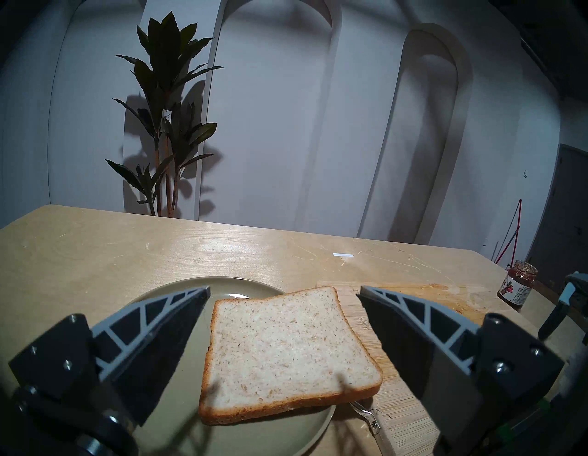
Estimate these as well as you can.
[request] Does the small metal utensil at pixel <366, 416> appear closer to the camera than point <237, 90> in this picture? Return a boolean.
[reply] True
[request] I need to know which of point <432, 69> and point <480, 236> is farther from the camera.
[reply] Point <480, 236>.
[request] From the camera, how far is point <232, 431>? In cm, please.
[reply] Approx. 12.7 centimeters.
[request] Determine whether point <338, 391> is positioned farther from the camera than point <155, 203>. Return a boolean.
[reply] False
